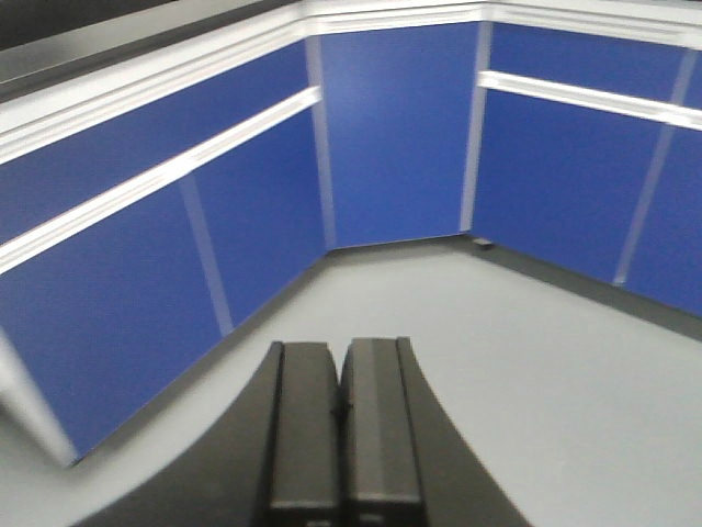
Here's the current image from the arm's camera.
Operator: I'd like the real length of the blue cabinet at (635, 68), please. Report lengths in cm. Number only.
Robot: 35.0
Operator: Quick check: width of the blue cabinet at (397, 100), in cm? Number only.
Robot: 33.3
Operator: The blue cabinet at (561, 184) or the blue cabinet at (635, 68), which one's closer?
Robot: blue cabinet at (635, 68)
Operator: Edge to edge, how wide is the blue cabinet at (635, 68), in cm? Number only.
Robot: 9.3
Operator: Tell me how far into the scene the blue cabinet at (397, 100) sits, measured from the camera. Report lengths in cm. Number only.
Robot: 123.3
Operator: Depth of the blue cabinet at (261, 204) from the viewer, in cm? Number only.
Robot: 118.6
